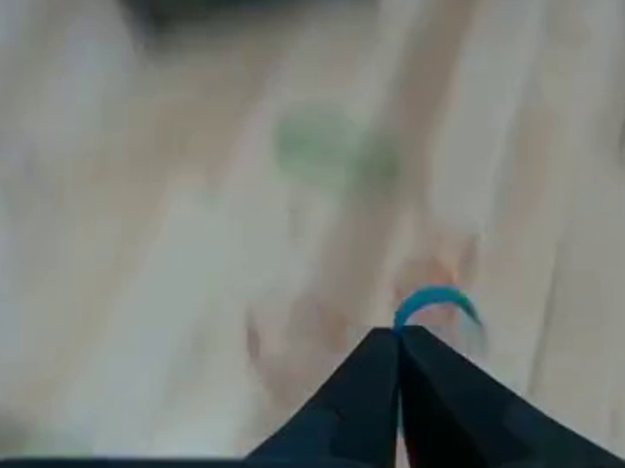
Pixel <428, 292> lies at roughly 30.4 cm from the camera.
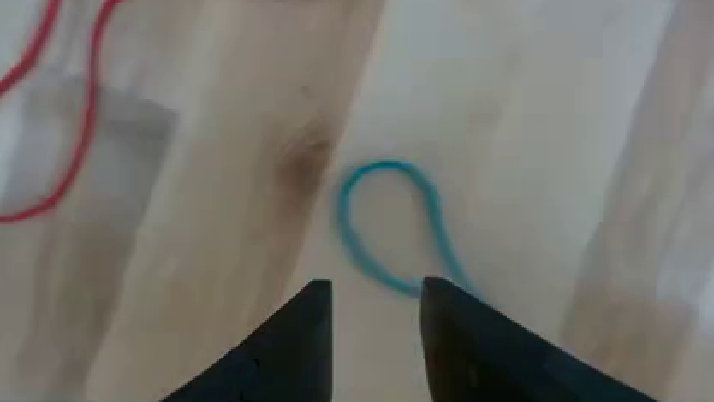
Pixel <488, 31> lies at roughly 16.8 cm from the camera.
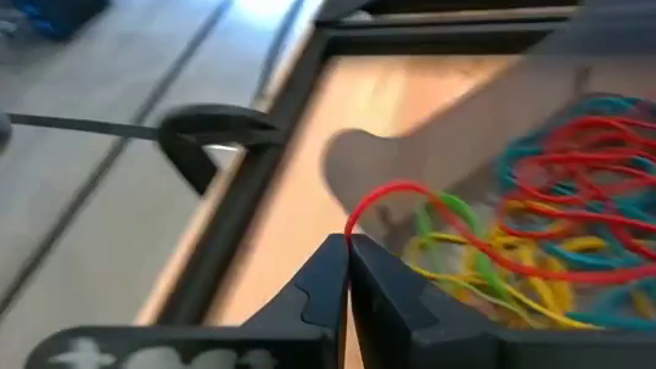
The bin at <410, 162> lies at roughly 23.1 cm from the camera.
